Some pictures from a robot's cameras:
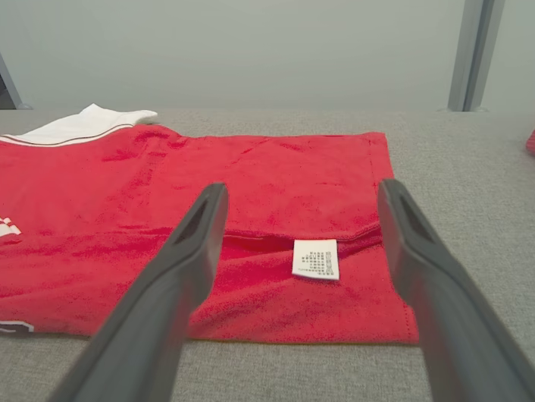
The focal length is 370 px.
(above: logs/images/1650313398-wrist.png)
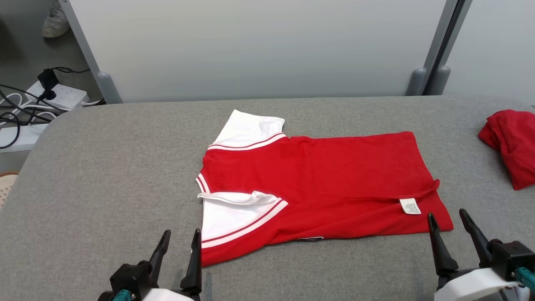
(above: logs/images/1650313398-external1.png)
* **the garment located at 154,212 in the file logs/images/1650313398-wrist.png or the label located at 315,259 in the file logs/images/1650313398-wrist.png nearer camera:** The label.
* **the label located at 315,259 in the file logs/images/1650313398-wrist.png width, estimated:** 0.026 m.
